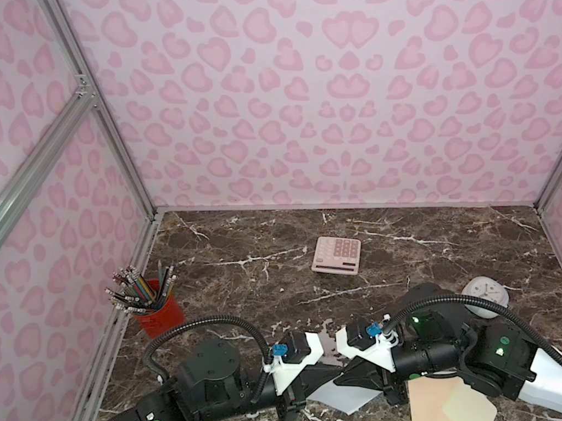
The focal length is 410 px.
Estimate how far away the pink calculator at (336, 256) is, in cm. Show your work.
Opposite edges: (312, 256), (361, 256)
Real size ≈ 13.0 cm
Size in the image = 361 - 312 = 49 px
Depth = focal length × real size / size in the image = 410 × 13.0 / 49 = 108.8 cm
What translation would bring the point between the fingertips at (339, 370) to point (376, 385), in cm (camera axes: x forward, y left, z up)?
0.1, -5.6, -2.3
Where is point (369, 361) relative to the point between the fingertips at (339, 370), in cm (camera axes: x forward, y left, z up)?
-6.0, -3.9, 3.0
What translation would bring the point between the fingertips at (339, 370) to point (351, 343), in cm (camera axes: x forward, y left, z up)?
-8.0, -1.3, 6.0
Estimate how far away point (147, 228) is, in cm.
124.6
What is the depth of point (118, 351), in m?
0.947
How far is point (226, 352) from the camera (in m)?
0.496
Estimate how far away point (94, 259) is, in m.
1.005
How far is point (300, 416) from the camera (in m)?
0.849
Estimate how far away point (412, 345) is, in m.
0.579
